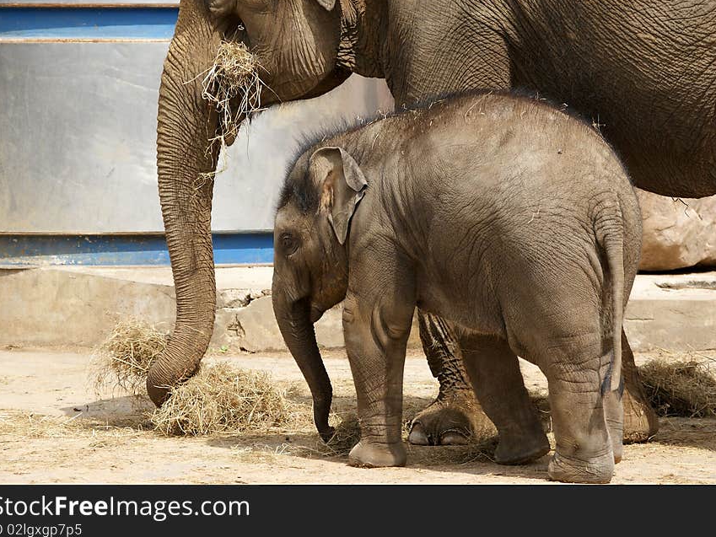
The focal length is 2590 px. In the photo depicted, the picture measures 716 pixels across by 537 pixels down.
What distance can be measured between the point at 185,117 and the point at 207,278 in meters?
0.77

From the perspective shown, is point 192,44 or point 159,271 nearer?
point 192,44

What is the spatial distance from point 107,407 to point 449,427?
2792 millimetres

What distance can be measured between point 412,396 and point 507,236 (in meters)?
5.35

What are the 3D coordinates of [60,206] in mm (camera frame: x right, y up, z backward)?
(-2148, 444, -18698)

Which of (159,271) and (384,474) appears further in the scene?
(159,271)

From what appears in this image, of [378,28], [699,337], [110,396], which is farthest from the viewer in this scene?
[699,337]

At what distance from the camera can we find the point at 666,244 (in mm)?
18630

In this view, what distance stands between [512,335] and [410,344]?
8913 mm

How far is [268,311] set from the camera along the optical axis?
1775 cm

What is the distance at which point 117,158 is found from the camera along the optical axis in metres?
18.8

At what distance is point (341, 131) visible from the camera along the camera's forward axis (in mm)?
10734

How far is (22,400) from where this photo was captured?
46.4 ft

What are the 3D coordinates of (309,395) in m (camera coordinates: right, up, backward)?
(-0.27, -0.72, -14.58)

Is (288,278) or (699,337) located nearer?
(288,278)

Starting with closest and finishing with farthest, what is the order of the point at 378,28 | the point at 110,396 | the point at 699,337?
1. the point at 378,28
2. the point at 110,396
3. the point at 699,337

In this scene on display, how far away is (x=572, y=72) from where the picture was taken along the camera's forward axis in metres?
11.0

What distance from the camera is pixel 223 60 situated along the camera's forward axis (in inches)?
474

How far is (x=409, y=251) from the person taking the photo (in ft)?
32.8

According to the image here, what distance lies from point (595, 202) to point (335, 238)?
4.90 ft

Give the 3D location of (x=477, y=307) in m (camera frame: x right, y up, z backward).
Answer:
(0.45, -0.14, -9.68)

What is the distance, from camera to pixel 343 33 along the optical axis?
40.0ft

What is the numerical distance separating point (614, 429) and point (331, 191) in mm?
1504
